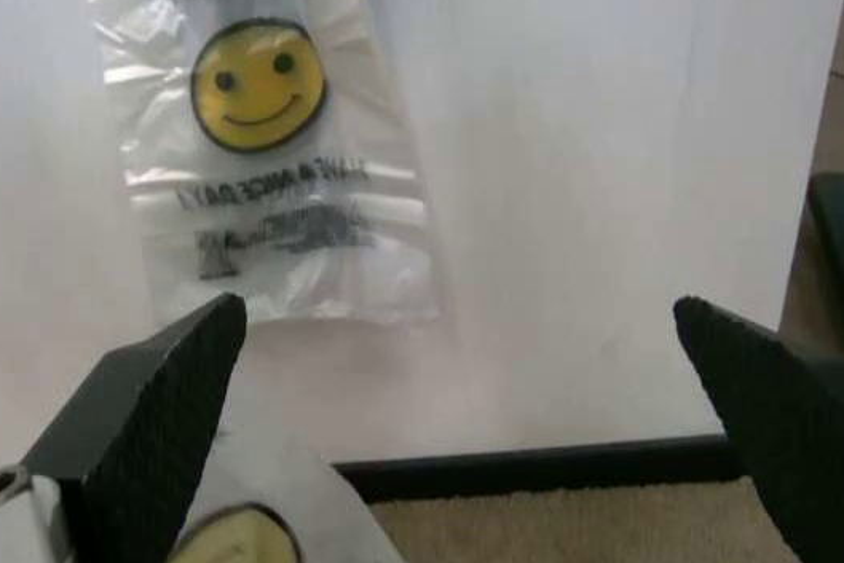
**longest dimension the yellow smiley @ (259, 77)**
Around 4.7 inches

